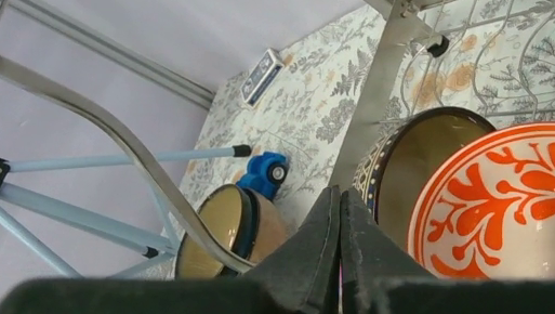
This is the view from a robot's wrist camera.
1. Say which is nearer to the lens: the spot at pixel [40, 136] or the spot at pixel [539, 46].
Out of the spot at pixel [40, 136] and the spot at pixel [539, 46], closest to the camera is the spot at pixel [539, 46].
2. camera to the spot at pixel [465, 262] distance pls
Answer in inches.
The spot at pixel [465, 262] is at a depth of 9 in.
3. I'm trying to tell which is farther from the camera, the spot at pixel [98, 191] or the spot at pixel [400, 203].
Of the spot at pixel [98, 191] and the spot at pixel [400, 203], the one farther from the camera is the spot at pixel [98, 191].
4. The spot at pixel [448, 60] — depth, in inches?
In camera coordinates, the spot at pixel [448, 60] has a depth of 17 in.
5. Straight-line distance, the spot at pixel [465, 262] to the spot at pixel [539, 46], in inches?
The segment joining the spot at pixel [465, 262] and the spot at pixel [539, 46] has a length of 9 in.
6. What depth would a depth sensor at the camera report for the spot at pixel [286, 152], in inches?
From the look of it, the spot at pixel [286, 152] is 25 in from the camera.
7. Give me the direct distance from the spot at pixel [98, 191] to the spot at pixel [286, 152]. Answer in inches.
The vector from the spot at pixel [98, 191] to the spot at pixel [286, 152] has a length of 16 in.
